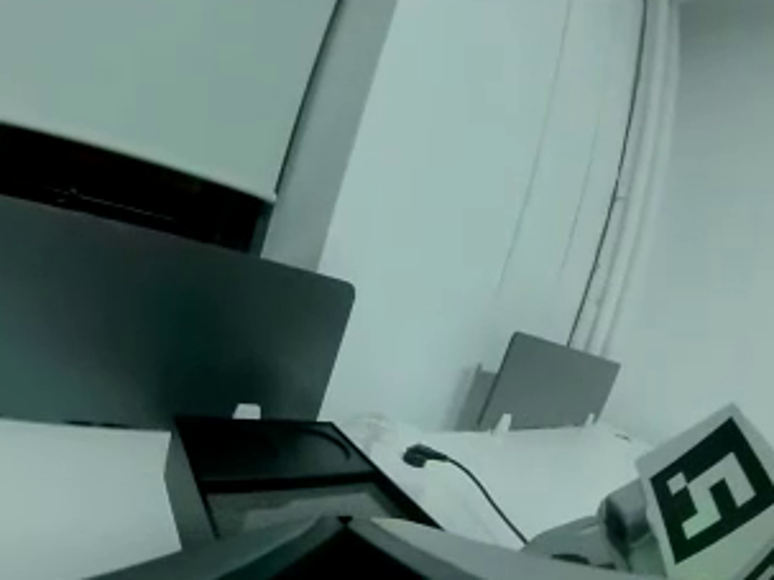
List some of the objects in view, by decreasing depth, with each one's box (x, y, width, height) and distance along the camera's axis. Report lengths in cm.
- dark grey desk divider: [475, 332, 146, 97], 90.5 cm
- black box: [166, 416, 273, 133], 30.9 cm

